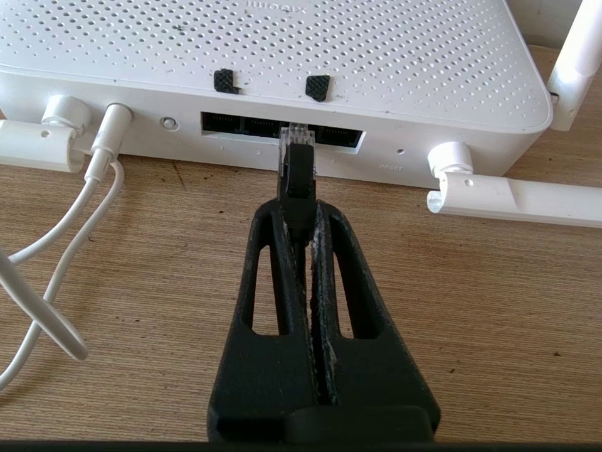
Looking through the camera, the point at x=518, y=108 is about 0.145 m away.
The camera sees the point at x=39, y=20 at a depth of 0.129 m.
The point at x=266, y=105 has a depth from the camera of 0.128 m.
